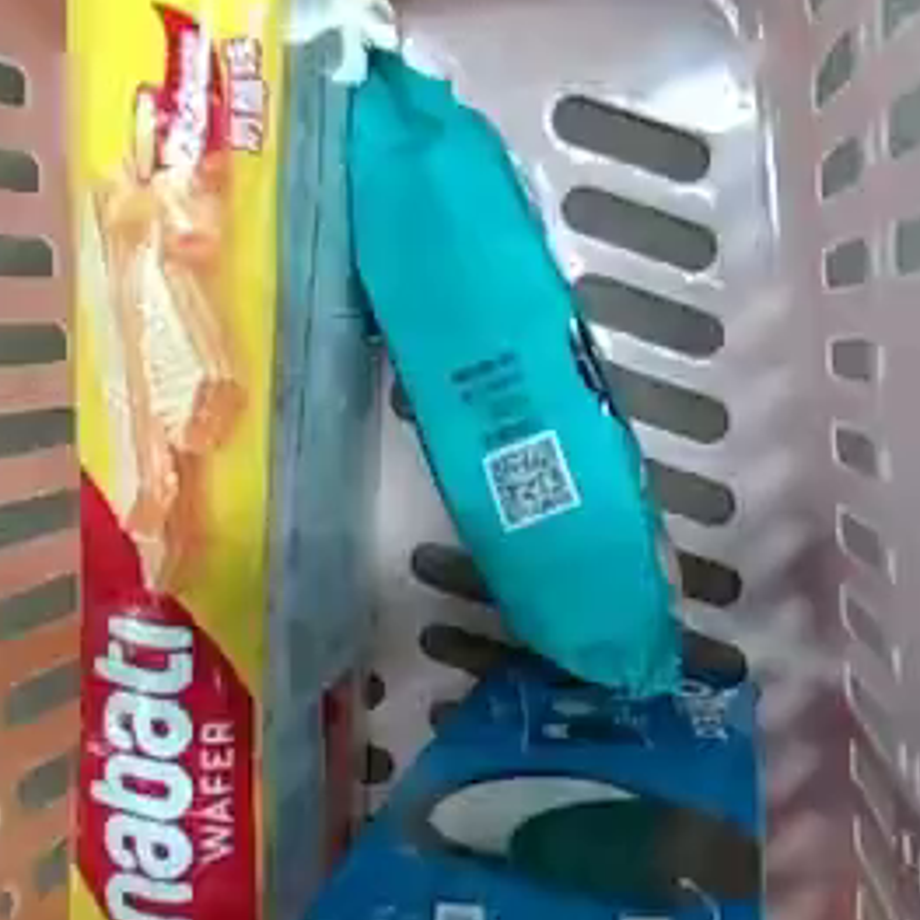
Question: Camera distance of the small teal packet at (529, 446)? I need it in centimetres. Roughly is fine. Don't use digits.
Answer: Twenty-five centimetres

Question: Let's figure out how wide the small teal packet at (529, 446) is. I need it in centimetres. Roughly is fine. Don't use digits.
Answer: Three centimetres

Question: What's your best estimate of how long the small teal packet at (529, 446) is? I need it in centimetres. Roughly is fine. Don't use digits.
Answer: Twelve centimetres

